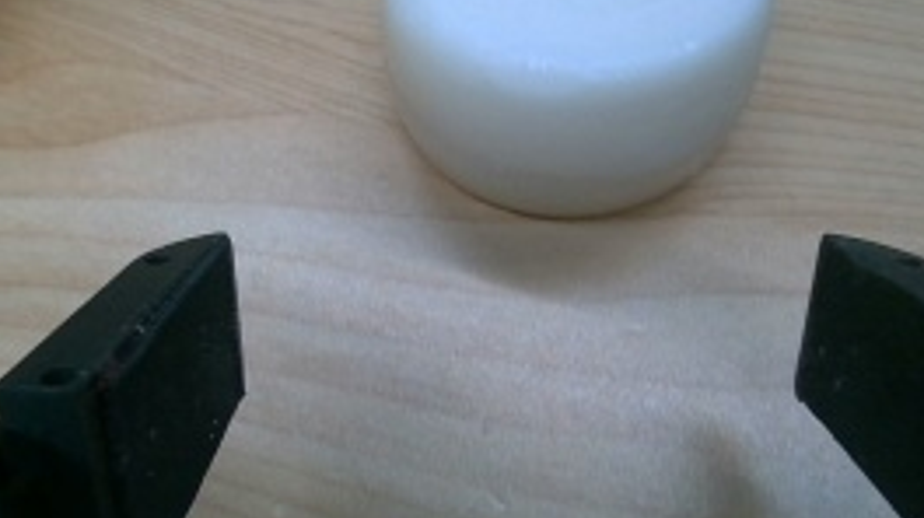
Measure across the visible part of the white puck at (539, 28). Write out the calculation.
True size ≈ 5.9 cm
Edges: (386, 28), (768, 28)
Size in pixels = 768 - 386 = 382 px
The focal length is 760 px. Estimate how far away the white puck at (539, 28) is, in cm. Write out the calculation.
Distance from the camera = focal length × true size / size in pixels = 760 × 5.9 / 382 = 11.7 cm
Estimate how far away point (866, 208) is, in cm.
13.7
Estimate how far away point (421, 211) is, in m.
0.140
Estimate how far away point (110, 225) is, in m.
0.141
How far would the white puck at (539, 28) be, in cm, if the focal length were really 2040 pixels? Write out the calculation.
Distance from the camera = focal length × true size / size in pixels = 2040 × 5.9 / 382 = 31.5 cm
